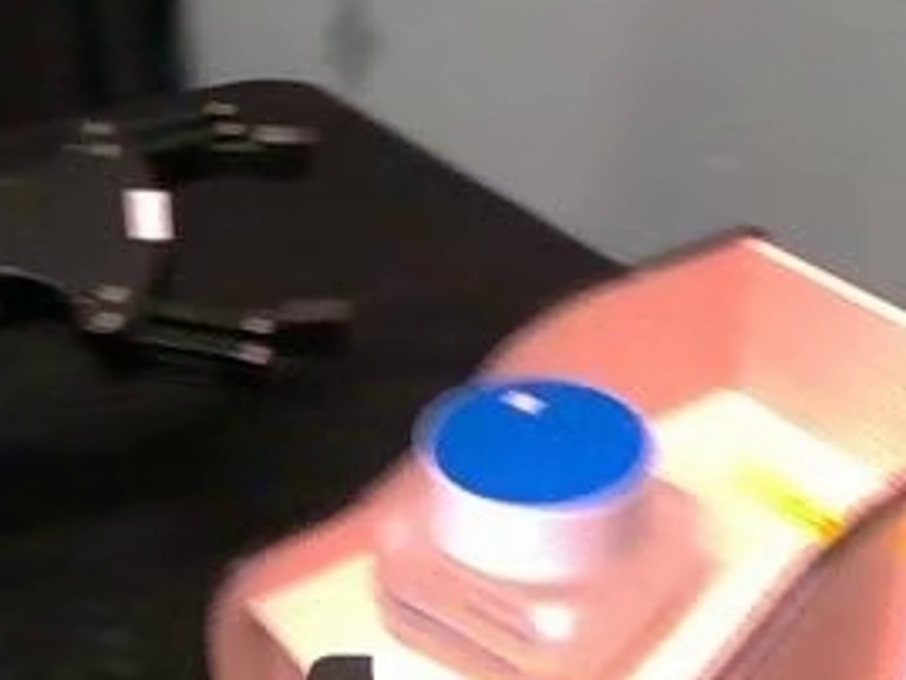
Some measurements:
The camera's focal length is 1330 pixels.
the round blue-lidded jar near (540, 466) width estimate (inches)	1.9
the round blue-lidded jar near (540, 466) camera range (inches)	11.7
